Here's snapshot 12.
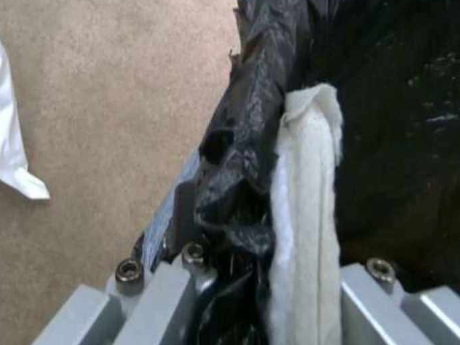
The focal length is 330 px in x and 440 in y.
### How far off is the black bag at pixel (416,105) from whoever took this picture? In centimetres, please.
19.2 centimeters

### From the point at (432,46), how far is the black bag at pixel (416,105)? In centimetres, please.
2.9 centimeters

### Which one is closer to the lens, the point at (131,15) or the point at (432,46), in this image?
the point at (432,46)

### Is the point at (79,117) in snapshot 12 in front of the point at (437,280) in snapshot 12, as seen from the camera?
no

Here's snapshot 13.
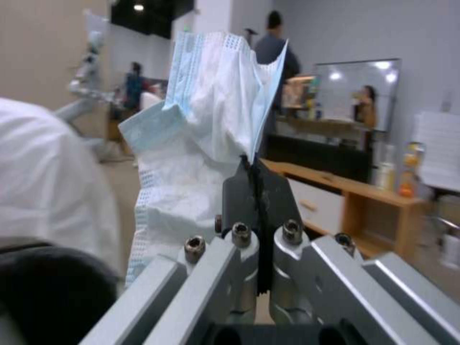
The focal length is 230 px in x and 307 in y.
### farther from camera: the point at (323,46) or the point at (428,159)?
the point at (323,46)

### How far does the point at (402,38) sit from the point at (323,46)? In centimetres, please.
124.9 centimeters

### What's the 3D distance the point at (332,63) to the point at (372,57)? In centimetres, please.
65.5 centimeters

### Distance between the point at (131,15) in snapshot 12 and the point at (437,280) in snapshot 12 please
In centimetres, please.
67.7 centimeters

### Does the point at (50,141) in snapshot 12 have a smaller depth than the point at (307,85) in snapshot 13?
yes

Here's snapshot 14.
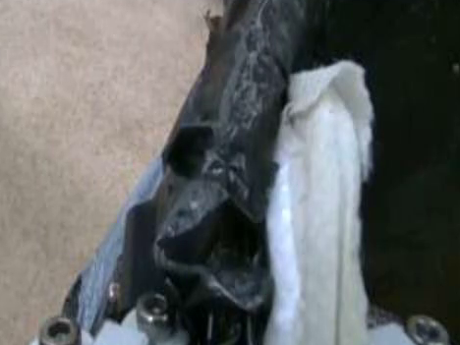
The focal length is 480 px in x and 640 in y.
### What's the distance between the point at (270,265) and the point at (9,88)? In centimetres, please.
75.3 centimeters

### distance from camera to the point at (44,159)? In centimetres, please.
68.6 centimeters

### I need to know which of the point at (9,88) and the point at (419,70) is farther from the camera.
the point at (9,88)

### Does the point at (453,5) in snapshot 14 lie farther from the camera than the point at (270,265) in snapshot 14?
yes

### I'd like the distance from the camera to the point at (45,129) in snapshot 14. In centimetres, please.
72.5 centimeters

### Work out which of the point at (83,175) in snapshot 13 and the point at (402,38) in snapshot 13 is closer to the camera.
the point at (83,175) in snapshot 13

